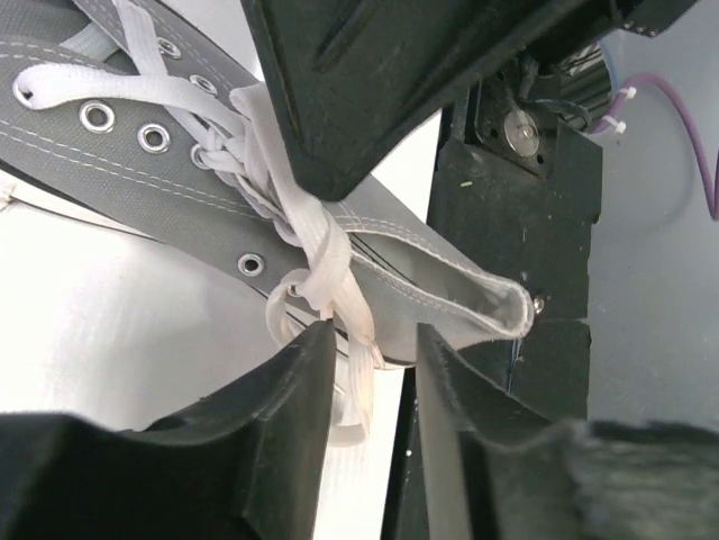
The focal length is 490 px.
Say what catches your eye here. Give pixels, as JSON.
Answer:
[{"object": "knot", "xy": [292, 198]}]

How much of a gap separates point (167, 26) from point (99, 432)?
0.17 metres

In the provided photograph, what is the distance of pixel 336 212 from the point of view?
0.559 ft

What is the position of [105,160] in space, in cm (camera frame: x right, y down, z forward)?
(-7.8, -3.4, 15.5)

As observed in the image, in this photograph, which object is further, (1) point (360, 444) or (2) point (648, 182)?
(2) point (648, 182)

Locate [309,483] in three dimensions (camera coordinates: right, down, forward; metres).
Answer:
(-0.011, 0.047, 0.108)

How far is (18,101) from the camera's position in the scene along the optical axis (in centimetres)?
14.3

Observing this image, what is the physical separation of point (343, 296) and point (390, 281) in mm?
31

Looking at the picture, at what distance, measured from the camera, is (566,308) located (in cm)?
30.3

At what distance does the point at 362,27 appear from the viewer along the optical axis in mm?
94

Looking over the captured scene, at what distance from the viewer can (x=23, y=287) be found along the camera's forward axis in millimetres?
173

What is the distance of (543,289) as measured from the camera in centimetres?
29.2

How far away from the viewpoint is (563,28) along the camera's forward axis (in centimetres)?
27.7

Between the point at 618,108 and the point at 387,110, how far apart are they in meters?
0.33

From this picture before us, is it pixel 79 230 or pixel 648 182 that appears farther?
pixel 648 182

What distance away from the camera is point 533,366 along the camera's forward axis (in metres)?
0.28

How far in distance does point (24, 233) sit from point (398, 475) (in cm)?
18.4

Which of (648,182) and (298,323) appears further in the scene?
(648,182)
